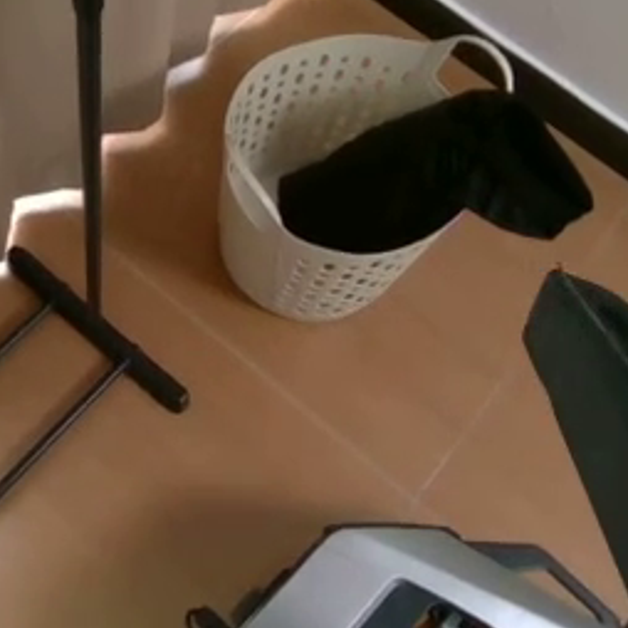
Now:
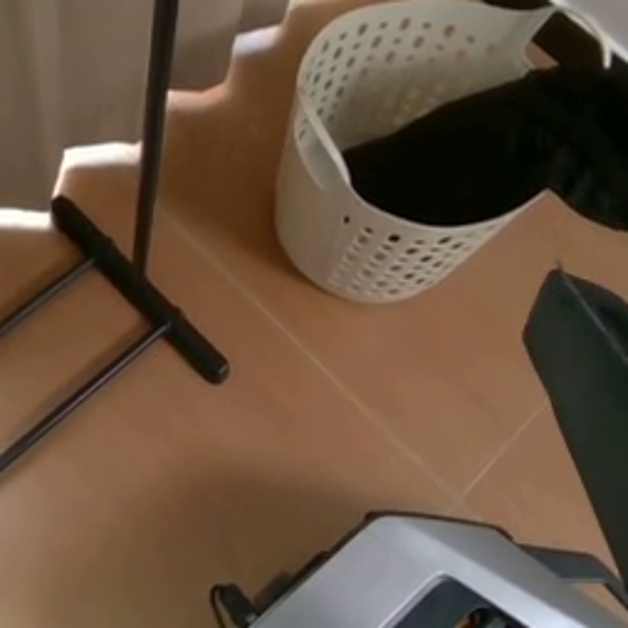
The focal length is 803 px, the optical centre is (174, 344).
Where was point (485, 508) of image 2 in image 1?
[440, 505]
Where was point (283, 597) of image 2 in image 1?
[253, 614]
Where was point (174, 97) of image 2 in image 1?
[112, 141]
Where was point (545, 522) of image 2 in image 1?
[499, 520]
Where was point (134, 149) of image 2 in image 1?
[79, 195]
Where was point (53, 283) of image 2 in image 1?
[16, 330]
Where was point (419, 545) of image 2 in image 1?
[375, 553]
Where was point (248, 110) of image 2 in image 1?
[186, 144]
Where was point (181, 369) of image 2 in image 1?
[144, 402]
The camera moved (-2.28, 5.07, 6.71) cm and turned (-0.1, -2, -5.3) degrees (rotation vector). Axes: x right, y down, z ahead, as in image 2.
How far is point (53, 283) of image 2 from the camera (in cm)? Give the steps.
Match in image 1: (16, 330)
Lens distortion: small
Corrected for the turn = (16, 330) rotated by (0.1, 2, 5.3) degrees = (47, 316)
Disparity in y = 316 - 283 = 33 px
Pixels from centre = 316 - 344 = -28 px
Depth = (focal length × move down - pixels from centre × move ahead) / disparity = (803 × 5.07 - (-28) × 6.71) / 33 = (4071.21 - (-187.88)) / 33 = 4259.09 / 33 = 129.1 cm
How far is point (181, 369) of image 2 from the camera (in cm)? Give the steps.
Match in image 1: (144, 402)
Lens distortion: small
Corrected for the turn = (144, 402) rotated by (0.1, 2, 5.3) degrees = (167, 399)
Disparity in y = 399 - 369 = 30 px
Pixels from centre = 399 - 344 = 55 px
Depth = (focal length × move down - pixels from centre × move ahead) / disparity = (803 × 5.07 - 55 × 6.71) / 30 = (4071.21 - 369.05) / 30 = 3702.16 / 30 = 123.4 cm
